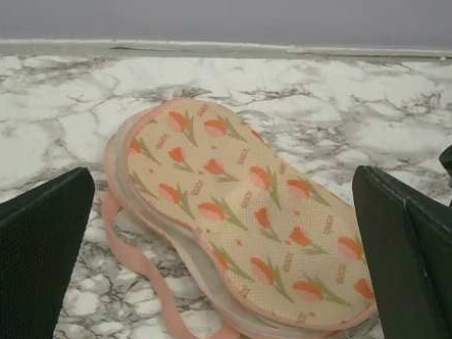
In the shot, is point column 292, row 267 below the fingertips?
yes
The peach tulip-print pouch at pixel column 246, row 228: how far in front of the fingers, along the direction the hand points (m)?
0.118 meters
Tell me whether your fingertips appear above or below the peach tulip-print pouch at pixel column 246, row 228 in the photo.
above
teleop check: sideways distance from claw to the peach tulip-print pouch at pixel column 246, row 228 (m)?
0.011 meters right
